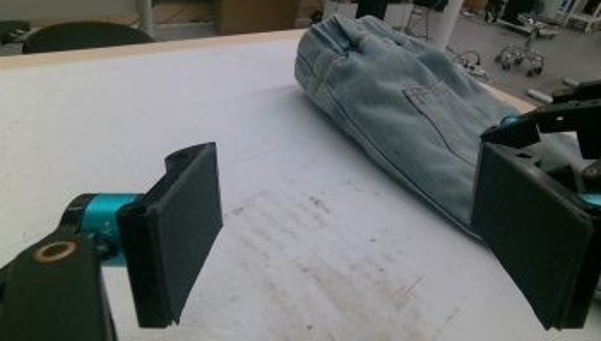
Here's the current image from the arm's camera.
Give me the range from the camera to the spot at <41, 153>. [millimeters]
~235 millimeters.

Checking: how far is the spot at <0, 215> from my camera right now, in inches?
~7.6 inches.

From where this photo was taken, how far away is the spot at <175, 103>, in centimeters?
~31.1 centimeters.

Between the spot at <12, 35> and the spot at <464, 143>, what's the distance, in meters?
~2.192 meters.

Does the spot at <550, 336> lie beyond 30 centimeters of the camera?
No.

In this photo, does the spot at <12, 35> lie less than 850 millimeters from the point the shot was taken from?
No.

